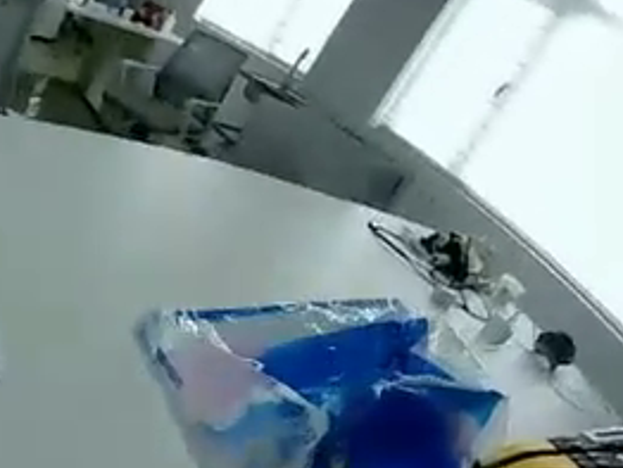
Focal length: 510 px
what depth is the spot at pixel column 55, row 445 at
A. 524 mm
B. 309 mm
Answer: B.
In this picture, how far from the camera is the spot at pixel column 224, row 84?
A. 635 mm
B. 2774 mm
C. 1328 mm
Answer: B.
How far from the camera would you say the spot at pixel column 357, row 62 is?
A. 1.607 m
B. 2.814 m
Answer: B.
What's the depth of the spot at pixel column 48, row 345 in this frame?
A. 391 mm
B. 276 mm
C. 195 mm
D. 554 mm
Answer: A.
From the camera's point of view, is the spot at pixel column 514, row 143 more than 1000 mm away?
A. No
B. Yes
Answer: B.
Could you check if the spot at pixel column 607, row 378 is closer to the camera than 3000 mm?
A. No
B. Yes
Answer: B.
